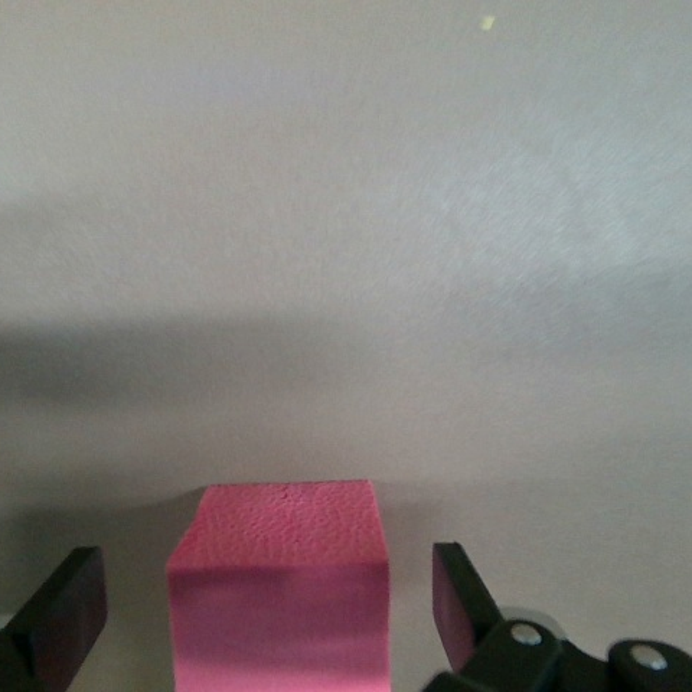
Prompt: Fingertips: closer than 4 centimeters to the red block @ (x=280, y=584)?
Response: yes

